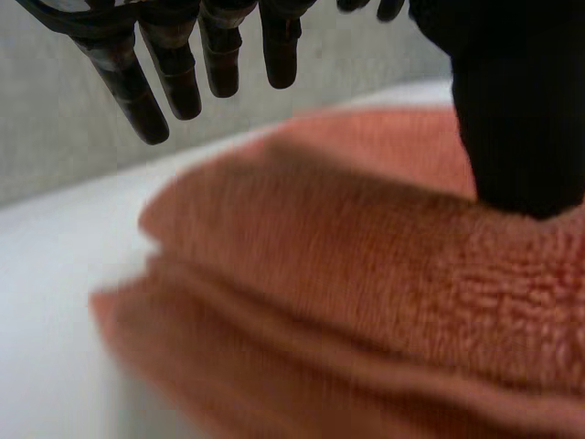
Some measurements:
Hey, which is nearer the camera, the surface at (259,25) or the surface at (47,118)?
the surface at (47,118)
I want to know how far the surface at (116,149) is from the camera. [centimetres] No need to be exact.
54 centimetres
Which lies at the greater depth: the surface at (372,56) or the surface at (31,54)?
the surface at (372,56)
